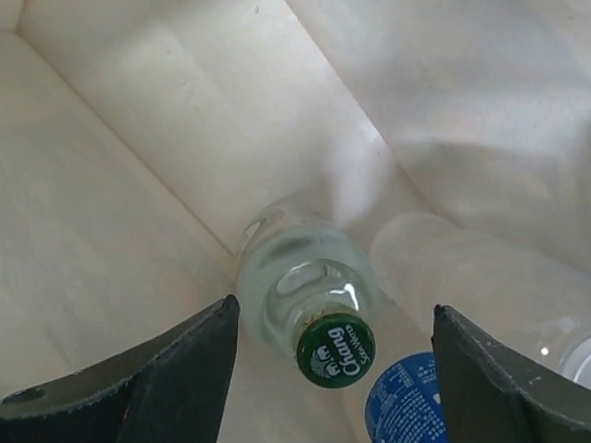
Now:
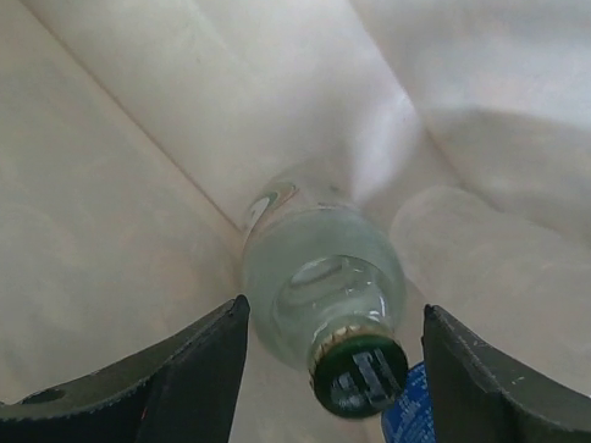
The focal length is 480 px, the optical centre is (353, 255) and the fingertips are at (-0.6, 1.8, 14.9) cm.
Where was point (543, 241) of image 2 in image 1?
[498, 248]
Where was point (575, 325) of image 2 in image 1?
[520, 310]
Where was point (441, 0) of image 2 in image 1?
[398, 54]
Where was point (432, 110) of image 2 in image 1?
[401, 145]
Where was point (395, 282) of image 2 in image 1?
[367, 283]
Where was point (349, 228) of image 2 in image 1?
[328, 239]
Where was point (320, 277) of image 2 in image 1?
[305, 284]
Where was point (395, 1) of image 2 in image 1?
[362, 56]
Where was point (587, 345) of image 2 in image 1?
[529, 324]
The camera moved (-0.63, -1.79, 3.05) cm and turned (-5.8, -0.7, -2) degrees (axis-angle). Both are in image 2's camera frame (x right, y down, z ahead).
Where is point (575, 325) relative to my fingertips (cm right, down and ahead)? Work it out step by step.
Match in image 1: (520, 310)
Lens distortion: small
With the camera's turn undone = (520, 310) rotated by (5.8, 0.7, 2) degrees = (524, 267)
Disparity in y = 267 − 325 = -58 px
Pixels from centre = 267 − 255 = 12 px
Depth = (focal length × move down − pixels from centre × move ahead) ÷ disparity = (480 × (-1.79) − 12 × 3.05) ÷ (-58) = (-859.2 − 36.6) ÷ (-58) = -895.8 ÷ (-58) = 15.4 cm
Right of the camera = (x − centre x) × depth ÷ focal length = (575 − 353) × 15.4 ÷ 480 = 7.1 cm
Down from the camera = (y − centre y) × depth ÷ focal length = (325 − 255) × 15.4 ÷ 480 = 2.2 cm
From the fingertips = (right, down, depth) − fingertips = (7.1, 2.2, 15.4) − (-0.6, 1.8, 14.9) = (7.7, 0.4, 0.5) cm
Between the fingers? no
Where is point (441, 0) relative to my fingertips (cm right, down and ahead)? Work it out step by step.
Match in image 1: (398, 54)
Lens distortion: small
With the camera's turn undone = (398, 54) rotated by (5.8, 0.7, 2) degrees = (415, -4)
Disparity in x = 415 − 441 = -26 px
Pixels from centre = 415 − 353 = 62 px
Depth = (focal length × move right − pixels from centre × move ahead) ÷ disparity = (480 × (-0.63) − 62 × 3.05) ÷ (-26) = (-302.4 − 189.1) ÷ (-26) = -491.5 ÷ (-26) = 18.9 cm
Right of the camera ≈ 3.5 cm
Down from the camera ≈ -10.2 cm
From the fingertips = (right, down, depth) − fingertips = (3.5, -10.2, 18.9) − (-0.6, 1.8, 14.9) = (4.1, -12.0, 4.0) cm
Between the fingers? no
